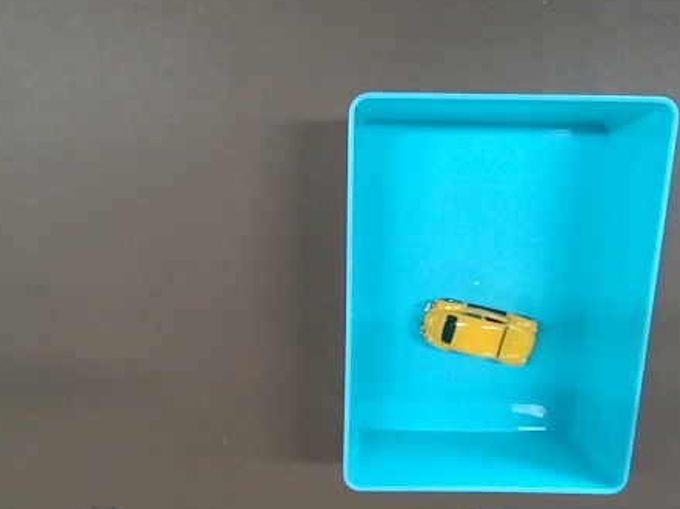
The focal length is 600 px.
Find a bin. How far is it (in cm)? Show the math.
Position in the image: (500, 472)
Opposite edges: (347, 291), (654, 296)
Apparent span = √((654 − 347)² + (296 − 291)²) = 307 px
Real span ≈ 25.5 cm
Distance = focal length × real span ÷ apparent span = 600 × 25.5 ÷ 307 = 49.8 cm
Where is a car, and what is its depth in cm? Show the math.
Position in the image: (479, 331)
Opposite edges: (423, 318), (533, 344)
Apparent span = √((533 − 423)² + (344 − 318)²) = 113 px
Real span ≈ 10.3 cm
Distance = focal length × real span ÷ apparent span = 600 × 10.3 ÷ 113 = 54.7 cm
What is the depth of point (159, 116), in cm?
52.5
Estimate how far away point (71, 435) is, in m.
0.598
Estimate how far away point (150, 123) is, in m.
0.526
